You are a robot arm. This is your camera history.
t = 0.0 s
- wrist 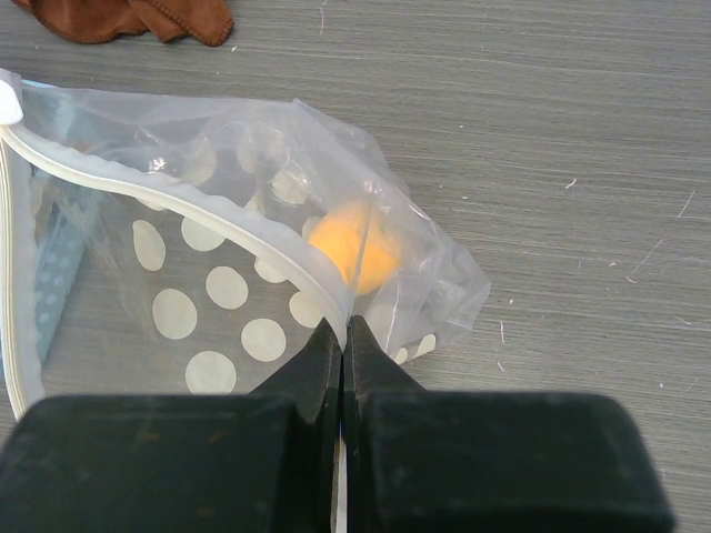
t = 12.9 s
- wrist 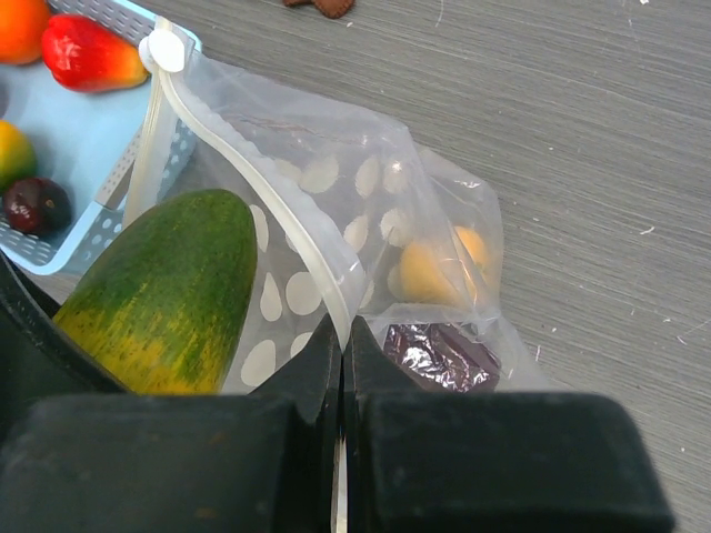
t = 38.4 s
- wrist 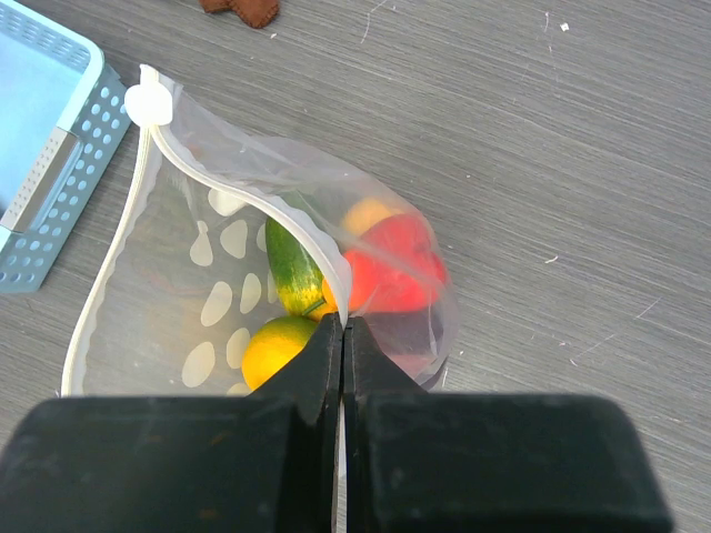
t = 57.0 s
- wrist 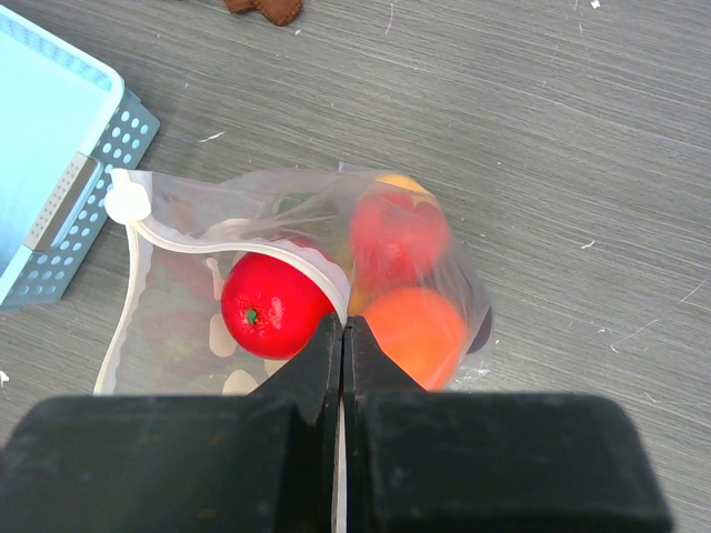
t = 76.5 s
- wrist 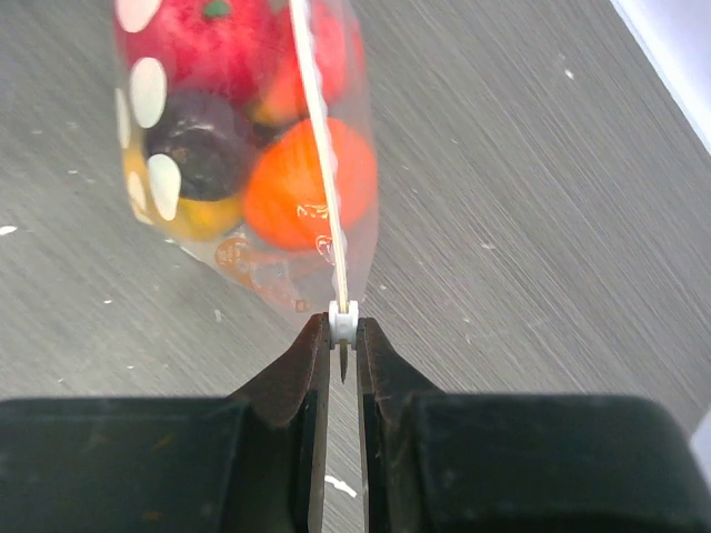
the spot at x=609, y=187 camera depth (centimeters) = 46.0
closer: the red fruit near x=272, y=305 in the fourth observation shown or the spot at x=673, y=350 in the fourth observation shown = red fruit near x=272, y=305 in the fourth observation shown
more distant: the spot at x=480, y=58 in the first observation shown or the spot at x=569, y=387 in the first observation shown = spot at x=480, y=58 in the first observation shown
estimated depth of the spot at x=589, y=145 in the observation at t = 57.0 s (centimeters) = 36.9
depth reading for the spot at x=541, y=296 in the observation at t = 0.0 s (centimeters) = 33.9
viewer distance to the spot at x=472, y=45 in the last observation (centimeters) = 41.5
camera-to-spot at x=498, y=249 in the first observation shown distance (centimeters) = 34.8
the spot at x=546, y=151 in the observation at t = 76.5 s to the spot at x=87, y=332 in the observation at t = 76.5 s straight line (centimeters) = 43.6
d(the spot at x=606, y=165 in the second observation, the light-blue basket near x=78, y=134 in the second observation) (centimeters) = 47.8
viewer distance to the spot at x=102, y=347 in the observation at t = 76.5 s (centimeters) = 30.8
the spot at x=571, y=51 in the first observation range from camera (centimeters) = 38.2
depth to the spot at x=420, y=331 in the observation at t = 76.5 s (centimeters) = 38.4
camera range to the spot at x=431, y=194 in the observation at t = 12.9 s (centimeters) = 36.1
